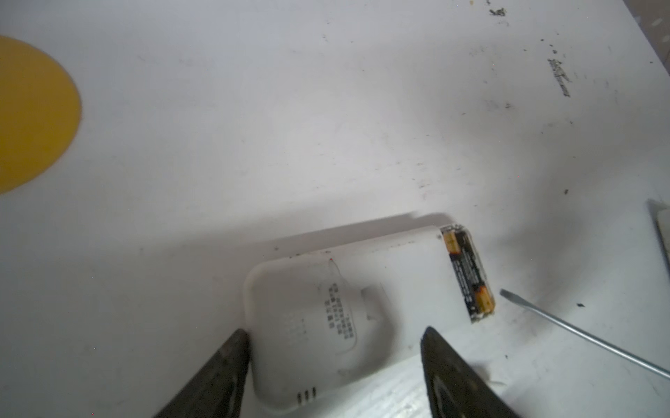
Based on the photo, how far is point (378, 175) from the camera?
14.4 centimetres

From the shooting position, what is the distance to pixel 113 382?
0.090m

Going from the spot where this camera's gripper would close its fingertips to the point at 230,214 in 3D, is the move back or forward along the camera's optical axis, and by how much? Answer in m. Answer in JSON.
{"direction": "forward", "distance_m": 0.020}

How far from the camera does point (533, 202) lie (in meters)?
0.183

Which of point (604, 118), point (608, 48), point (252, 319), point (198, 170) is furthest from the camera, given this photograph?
point (608, 48)

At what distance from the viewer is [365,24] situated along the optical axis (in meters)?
0.179

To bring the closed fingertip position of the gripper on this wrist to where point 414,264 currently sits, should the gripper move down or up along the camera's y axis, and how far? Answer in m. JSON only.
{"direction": "up", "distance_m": 0.021}

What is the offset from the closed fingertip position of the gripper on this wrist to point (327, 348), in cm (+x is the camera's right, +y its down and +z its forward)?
(-0.2, 0.4, 0.0)

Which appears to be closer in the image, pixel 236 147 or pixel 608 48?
pixel 236 147

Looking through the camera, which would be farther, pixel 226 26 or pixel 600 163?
pixel 600 163

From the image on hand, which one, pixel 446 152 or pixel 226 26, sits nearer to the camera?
pixel 226 26

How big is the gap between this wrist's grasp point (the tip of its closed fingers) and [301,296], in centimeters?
2.0

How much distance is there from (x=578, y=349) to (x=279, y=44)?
10.83 inches

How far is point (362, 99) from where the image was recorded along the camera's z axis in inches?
6.17

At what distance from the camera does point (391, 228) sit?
0.138 metres

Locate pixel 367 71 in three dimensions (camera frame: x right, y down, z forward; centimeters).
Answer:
(2.4, -8.7, 16.6)

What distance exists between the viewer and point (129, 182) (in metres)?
0.106

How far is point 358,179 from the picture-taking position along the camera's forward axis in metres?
0.139

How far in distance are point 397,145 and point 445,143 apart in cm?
4.2

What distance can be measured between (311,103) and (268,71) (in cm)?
3.1

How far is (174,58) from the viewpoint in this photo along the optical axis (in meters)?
0.128

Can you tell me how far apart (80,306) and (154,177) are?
2.14 inches

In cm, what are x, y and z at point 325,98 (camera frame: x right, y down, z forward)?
(-0.5, -6.2, 14.8)

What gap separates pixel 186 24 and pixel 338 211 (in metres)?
0.133

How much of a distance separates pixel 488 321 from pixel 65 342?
20.6 cm

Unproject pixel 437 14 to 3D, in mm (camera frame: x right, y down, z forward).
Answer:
(94, -160, 212)

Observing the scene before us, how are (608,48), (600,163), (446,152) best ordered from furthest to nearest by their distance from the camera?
(608,48) > (600,163) > (446,152)
